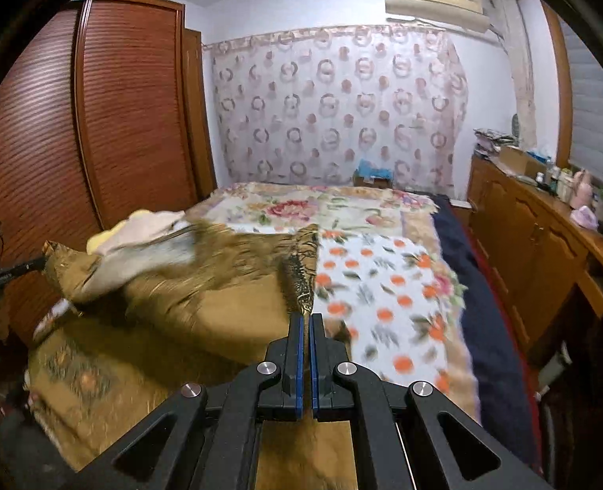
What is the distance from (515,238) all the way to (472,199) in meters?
0.769

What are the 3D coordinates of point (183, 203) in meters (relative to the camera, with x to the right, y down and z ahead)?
(-0.710, -0.257, 1.338)

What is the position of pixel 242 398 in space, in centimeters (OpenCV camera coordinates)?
(-1.8, 4.6, 6.2)

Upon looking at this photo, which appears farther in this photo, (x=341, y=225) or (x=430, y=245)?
(x=341, y=225)

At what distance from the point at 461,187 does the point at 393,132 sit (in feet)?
2.555

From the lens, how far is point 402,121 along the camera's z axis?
1.710 m

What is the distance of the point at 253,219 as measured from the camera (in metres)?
1.093

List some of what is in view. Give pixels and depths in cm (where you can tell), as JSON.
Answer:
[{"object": "orange-print sheet", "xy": [385, 289]}, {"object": "wooden wardrobe", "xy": [89, 127]}, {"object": "cluttered wooden dresser", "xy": [544, 242]}, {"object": "floral quilt", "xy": [307, 210], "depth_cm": 115.6}]

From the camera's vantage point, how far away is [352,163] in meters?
2.015

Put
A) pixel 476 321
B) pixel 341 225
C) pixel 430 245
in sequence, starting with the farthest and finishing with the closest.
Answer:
pixel 341 225 > pixel 430 245 > pixel 476 321

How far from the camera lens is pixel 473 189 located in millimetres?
1675

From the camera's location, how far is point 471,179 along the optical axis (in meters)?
1.704

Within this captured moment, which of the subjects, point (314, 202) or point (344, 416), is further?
point (314, 202)

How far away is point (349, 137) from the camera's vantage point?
6.280 ft

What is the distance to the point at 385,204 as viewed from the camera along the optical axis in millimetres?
1180

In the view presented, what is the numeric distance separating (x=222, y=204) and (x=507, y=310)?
5.881 feet

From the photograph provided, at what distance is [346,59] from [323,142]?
0.788 metres

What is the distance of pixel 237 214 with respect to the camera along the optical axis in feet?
3.839
